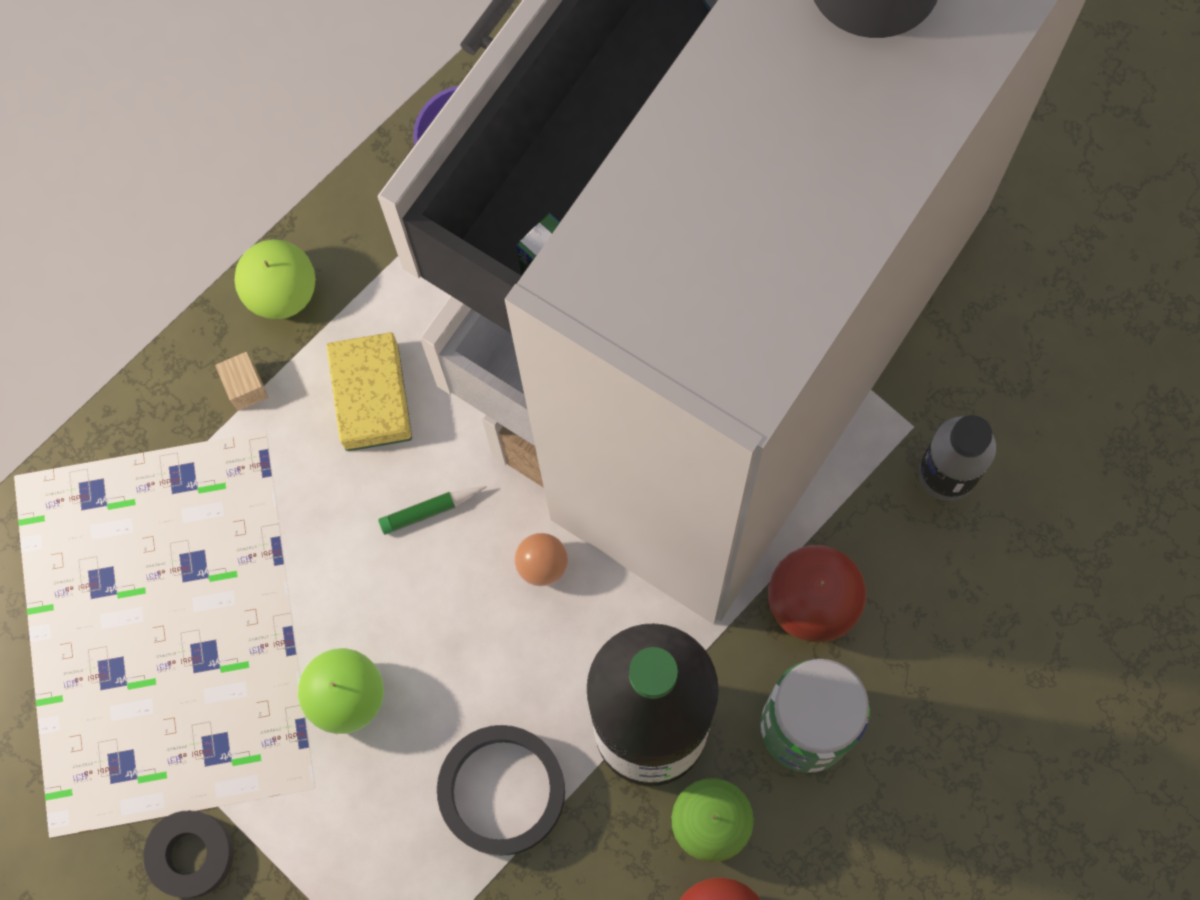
depth from camera for the block near (241, 381)
=> 4.8 ft.
Tell me the distance between the block near (241, 381) and the marker near (425, 509).
=> 0.6 ft.
does the camera sit more than 8 ft from the marker near (425, 509)
Reply YES or NO.
=> NO.
Say how far the surface at (359, 706) is from the surface at (193, 481).
=> 0.8 ft.
Report the point-to-point distance between the surface at (458, 188) and the surface at (269, 573).
=> 1.7 ft.
Say how far the surface at (327, 75) is from the surface at (226, 689).
=> 4.4 ft.
